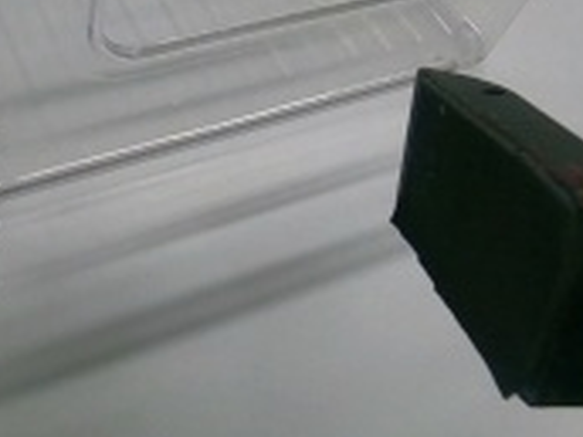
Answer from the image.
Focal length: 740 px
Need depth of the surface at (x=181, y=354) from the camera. Estimated at 14.7 centimetres.
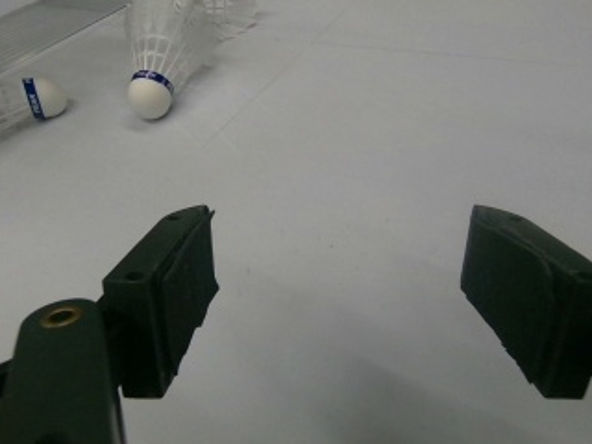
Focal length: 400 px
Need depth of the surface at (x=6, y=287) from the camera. Estimated at 17.6 centimetres.
